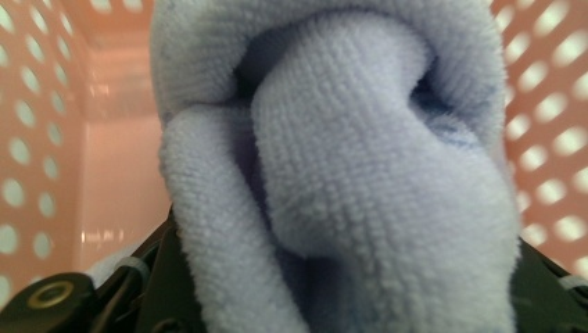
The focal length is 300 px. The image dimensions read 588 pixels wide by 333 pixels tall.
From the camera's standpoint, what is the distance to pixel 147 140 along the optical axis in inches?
8.06

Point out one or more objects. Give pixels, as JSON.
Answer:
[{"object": "basket wall", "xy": [42, 139]}, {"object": "towel", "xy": [347, 172]}]

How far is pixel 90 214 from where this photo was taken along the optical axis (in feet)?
0.613

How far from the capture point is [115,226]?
18.6 centimetres
